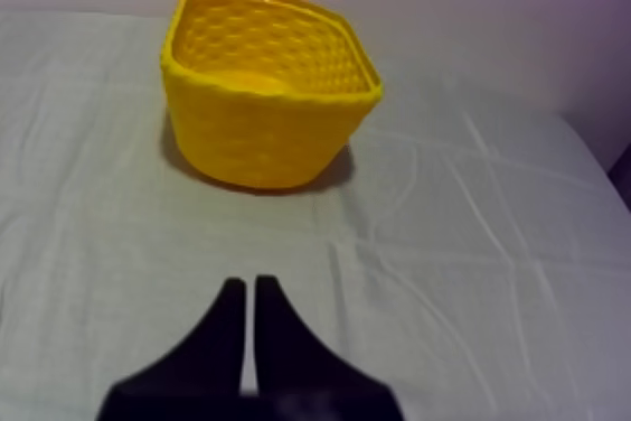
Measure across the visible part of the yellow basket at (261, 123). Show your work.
Actual size ~ 16.3 cm
Opposite edges: (167, 94), (380, 94)
Apparent size = 380 - 167 = 213 px
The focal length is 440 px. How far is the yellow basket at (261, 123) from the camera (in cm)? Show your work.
Depth = focal length * actual size / apparent size = 440 * 16.3 / 213 = 33.7 cm
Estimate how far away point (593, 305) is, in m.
0.370
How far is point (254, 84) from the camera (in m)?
0.483
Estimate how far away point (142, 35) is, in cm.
52.7
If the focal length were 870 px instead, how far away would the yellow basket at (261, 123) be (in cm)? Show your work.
Depth = focal length * actual size / apparent size = 870 * 16.3 / 213 = 66.6 cm
